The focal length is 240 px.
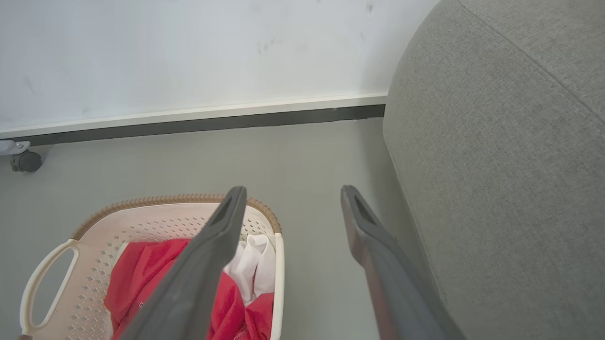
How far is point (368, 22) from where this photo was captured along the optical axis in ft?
1.51

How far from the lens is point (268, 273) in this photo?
14.04 inches

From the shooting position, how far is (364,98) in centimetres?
57.6

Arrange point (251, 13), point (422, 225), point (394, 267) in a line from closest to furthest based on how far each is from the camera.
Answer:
1. point (394, 267)
2. point (422, 225)
3. point (251, 13)

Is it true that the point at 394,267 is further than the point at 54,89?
No

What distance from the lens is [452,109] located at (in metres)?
0.25

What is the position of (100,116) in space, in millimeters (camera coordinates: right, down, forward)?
(-523, -139, 613)

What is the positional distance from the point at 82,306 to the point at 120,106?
1.546 ft

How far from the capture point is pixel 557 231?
14.4 centimetres

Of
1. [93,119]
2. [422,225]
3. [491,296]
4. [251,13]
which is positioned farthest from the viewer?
[93,119]

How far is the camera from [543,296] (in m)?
0.15

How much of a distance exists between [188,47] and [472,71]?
495mm

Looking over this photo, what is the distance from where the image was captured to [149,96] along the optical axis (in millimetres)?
572

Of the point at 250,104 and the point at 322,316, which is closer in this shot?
the point at 322,316

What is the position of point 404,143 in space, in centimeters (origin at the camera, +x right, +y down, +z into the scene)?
(14.7, -3.8, 34.6)

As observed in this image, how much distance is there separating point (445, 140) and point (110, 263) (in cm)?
50.2

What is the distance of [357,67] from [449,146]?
342 millimetres

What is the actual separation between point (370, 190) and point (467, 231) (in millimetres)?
265

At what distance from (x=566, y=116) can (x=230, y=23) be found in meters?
0.50

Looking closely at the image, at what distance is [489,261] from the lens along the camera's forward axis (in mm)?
194

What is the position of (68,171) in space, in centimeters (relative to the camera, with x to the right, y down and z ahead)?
(-61.0, 0.2, 60.0)

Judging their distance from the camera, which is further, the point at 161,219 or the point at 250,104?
the point at 250,104

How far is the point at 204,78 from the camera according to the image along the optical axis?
1.777ft
